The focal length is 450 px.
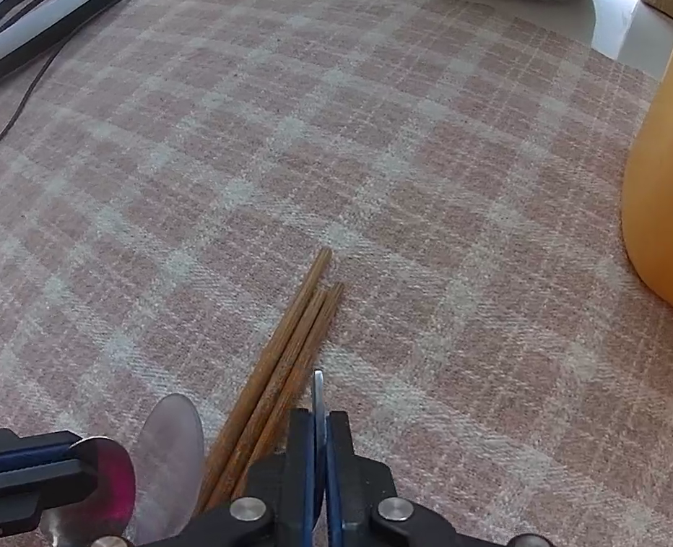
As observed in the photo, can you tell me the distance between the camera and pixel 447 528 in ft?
0.23

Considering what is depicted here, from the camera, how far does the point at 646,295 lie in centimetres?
14.2

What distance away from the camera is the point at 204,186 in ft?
0.59

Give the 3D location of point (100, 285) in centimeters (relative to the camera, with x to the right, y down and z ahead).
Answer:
(-9.7, 0.4, 16.5)

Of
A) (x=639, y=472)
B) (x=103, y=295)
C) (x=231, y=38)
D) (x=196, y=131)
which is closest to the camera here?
(x=639, y=472)

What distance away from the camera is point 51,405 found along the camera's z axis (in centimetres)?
14.4

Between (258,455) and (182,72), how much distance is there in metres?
0.20

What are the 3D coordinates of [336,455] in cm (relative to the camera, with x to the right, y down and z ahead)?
(0.0, 4.2, 9.6)

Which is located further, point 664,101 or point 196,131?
point 196,131

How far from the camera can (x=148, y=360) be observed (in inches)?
5.86

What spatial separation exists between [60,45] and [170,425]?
0.30m

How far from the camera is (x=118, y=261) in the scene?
169 mm

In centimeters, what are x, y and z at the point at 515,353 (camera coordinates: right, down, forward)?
(6.0, 2.6, 13.8)

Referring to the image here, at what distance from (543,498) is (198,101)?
0.23 meters

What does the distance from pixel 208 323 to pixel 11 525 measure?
97 millimetres

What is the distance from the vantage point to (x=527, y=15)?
8.83 inches

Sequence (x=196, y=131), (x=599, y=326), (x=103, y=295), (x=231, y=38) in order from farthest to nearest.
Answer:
(x=231, y=38) → (x=196, y=131) → (x=103, y=295) → (x=599, y=326)

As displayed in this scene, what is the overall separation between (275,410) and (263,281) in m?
0.05

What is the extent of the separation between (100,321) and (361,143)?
129 mm

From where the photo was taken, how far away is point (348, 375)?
0.463 feet

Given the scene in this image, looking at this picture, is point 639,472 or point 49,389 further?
point 49,389

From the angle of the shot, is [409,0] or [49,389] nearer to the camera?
[49,389]

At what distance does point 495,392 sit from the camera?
5.26 inches
